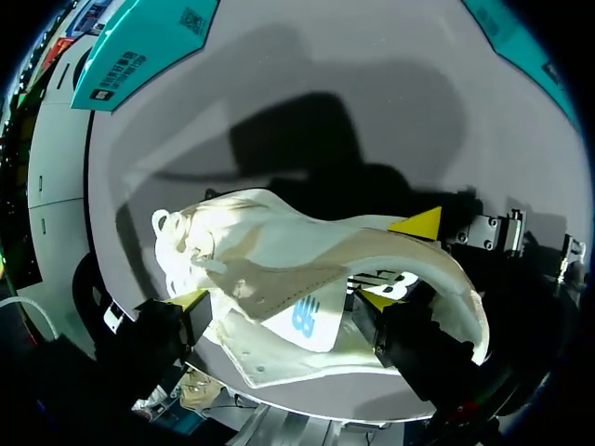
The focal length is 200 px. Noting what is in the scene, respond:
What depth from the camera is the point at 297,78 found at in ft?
0.499

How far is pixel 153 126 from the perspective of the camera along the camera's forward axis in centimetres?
22.6

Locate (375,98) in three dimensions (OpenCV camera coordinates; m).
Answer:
(0.073, -0.108, 0.135)

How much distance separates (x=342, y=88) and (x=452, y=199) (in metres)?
0.138

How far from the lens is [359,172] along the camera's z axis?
0.503ft

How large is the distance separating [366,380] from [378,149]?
11.11 inches

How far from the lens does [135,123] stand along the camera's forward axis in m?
0.245

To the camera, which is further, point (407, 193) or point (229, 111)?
point (229, 111)

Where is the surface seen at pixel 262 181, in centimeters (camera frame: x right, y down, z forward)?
(-2.7, -3.9, 18.3)

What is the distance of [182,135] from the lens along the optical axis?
0.680ft

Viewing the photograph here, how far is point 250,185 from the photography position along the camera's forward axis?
0.616ft

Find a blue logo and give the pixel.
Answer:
(301, 321)

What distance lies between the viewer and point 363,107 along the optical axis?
5.52 inches

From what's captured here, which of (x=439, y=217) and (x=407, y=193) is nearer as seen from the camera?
(x=439, y=217)

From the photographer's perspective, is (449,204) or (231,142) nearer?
(449,204)

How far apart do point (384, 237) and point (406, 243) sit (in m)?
0.013

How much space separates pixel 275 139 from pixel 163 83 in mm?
249

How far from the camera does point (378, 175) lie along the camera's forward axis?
148 millimetres

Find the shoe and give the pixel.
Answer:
(252, 252)
